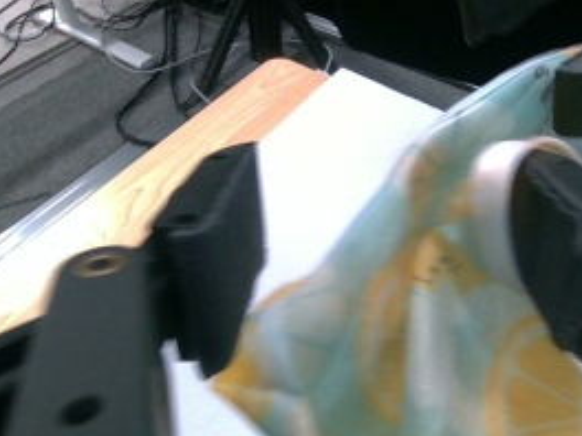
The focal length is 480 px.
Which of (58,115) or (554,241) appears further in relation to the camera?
(58,115)

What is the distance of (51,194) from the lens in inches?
51.17

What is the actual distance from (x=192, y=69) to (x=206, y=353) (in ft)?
5.415

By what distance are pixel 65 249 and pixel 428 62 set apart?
1263 millimetres

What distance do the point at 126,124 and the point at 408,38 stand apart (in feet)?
2.864

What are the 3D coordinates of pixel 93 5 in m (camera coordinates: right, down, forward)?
(-0.707, -0.773, 1.852)

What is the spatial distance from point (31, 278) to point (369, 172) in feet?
1.023

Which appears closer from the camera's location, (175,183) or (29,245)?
(29,245)

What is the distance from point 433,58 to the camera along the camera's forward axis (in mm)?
1408

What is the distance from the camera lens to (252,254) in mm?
107

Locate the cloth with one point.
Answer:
(437,338)

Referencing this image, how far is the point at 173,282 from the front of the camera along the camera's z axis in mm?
87

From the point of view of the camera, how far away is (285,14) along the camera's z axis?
1.508 meters

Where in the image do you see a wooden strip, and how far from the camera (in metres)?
(159, 172), 0.506 metres

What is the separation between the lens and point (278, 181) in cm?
46.9

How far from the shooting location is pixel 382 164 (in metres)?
0.479

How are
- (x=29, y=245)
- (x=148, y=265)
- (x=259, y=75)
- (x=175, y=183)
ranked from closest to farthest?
(x=148, y=265)
(x=29, y=245)
(x=175, y=183)
(x=259, y=75)

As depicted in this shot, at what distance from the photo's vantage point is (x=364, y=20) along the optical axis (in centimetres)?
147.7

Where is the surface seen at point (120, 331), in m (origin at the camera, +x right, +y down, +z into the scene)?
(-0.023, 0.015, 0.068)
